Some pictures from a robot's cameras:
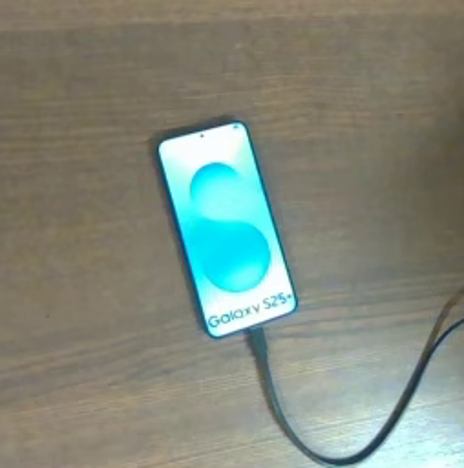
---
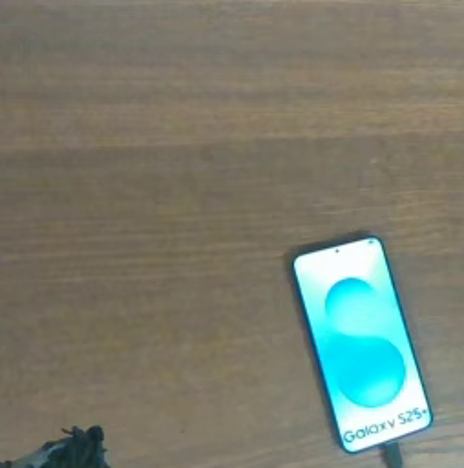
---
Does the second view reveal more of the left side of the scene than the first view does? yes
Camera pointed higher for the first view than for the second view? no
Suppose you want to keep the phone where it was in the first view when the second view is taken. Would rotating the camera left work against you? yes
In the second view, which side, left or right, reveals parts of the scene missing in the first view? left
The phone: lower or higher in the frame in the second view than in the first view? lower
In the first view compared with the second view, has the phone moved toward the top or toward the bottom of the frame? toward the top
